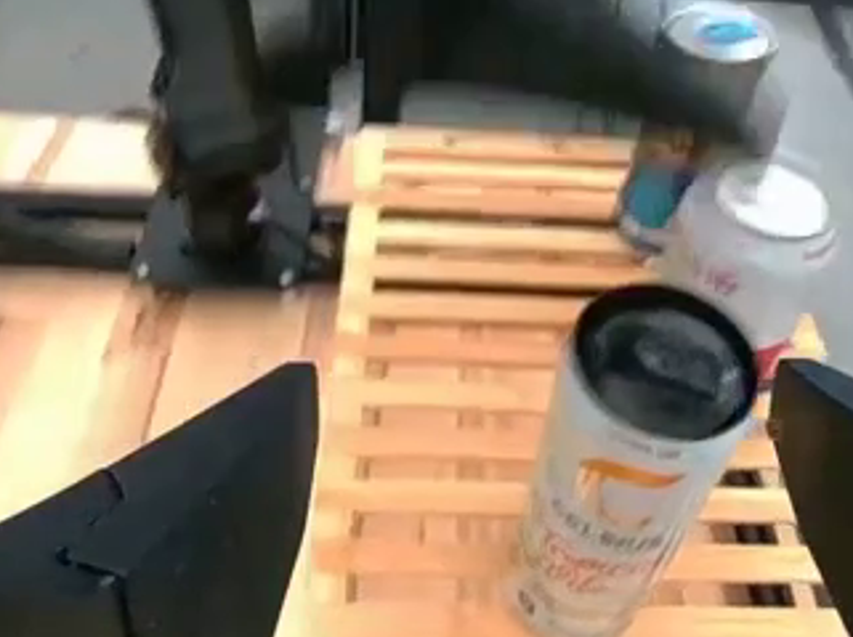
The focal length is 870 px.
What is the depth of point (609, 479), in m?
0.26
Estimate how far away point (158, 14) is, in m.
0.53
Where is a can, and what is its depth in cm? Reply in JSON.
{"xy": [655, 386], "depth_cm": 24.3}
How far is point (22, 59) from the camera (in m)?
2.15
